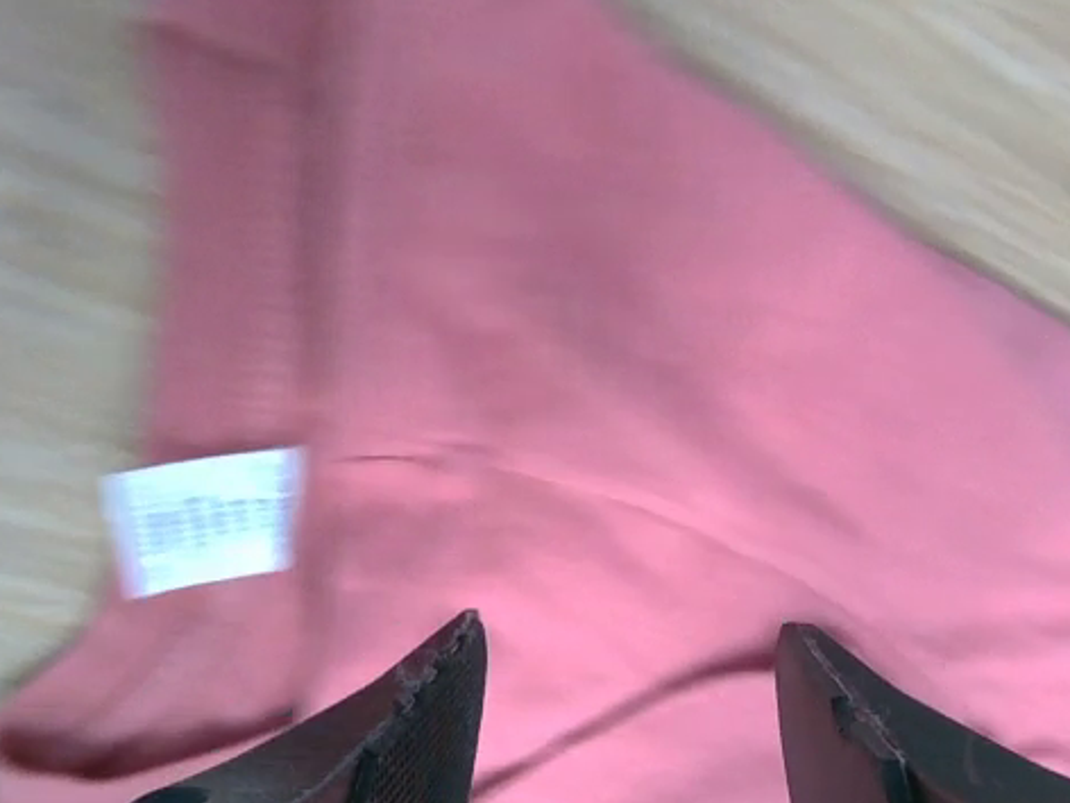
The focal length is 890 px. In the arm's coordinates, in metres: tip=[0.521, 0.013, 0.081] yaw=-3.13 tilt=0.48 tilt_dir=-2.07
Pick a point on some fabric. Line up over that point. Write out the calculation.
Fabric: at (658, 404)
Spot straight below the gripper: (569, 475)
Gap right in the image ≈ 0.021 m
Gap up in the image ≈ 0.016 m
Image right, in the arm's axes = (cos(yaw), sin(yaw)) = (cos(-3.13), sin(-3.13)) = (-1.000, -0.012)
Image up, in the arm's axes = (-sin(yaw), cos(yaw)) = (0.012, -1.000)
Move = gap right × image right + gap up × image up = 0.021 × (-1.000, -0.012) + 0.016 × (0.012, -1.000) = (-0.021, -0.016) m
Goal = tip + move = (0.521, 0.013) + (-0.021, -0.016) = (0.500, -0.003) m
Length of the move = √((-0.021)² + (-0.016)²) = 0.026 m
Already lined up (within 0.02 m)? 0.026 ≥ 0.02, so no
